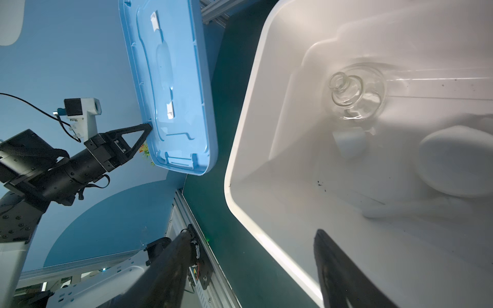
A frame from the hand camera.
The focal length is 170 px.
From the camera's view, to which side is the gripper displaced from the blue lid @ [163, 30], left or right? -> right
Pushed sideways the short way to the frame's border, which border does the white bin @ [353, 29] hit, right or left? -> right
Suppose the robot wants the white bin @ [353, 29] to leave its view as fast as possible. Should it rotate the camera right or left? -> left
